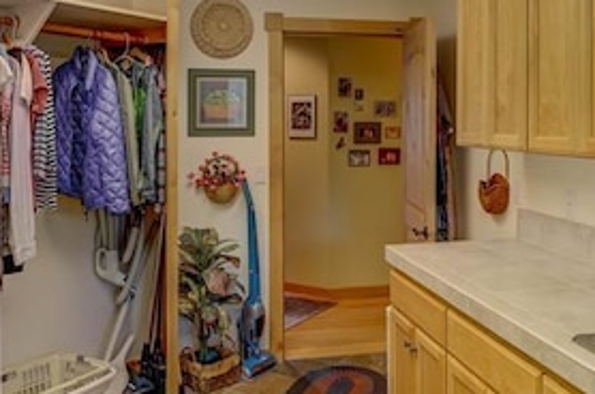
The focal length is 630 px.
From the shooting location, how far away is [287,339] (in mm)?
4460

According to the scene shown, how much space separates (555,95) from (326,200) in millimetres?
3392

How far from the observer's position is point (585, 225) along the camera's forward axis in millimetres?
2511

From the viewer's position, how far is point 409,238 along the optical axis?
4005 mm

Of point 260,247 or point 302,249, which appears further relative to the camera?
point 302,249

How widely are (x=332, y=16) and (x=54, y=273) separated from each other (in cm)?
223

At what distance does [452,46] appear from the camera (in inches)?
147

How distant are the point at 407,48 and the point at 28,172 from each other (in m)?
2.34

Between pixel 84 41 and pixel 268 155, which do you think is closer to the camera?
pixel 84 41

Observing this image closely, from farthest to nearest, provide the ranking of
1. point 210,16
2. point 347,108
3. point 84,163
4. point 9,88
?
point 347,108
point 210,16
point 84,163
point 9,88

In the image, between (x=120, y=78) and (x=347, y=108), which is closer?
(x=120, y=78)

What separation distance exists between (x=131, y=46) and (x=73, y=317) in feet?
4.94

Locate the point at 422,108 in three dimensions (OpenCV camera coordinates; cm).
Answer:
(74, -53, 364)

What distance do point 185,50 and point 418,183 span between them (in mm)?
1637

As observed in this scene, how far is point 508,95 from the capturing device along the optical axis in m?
2.44

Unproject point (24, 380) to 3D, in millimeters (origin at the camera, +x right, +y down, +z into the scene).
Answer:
(-1324, 873, 3247)

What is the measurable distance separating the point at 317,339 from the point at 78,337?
163 centimetres

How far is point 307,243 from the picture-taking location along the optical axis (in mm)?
5558

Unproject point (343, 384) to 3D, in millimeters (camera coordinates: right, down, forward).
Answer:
(273, 1066, 3791)

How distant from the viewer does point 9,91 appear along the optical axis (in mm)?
2545

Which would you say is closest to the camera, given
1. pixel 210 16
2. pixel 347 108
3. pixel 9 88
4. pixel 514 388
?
pixel 514 388

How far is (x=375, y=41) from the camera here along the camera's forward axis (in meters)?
5.42

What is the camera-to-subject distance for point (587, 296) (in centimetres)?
206
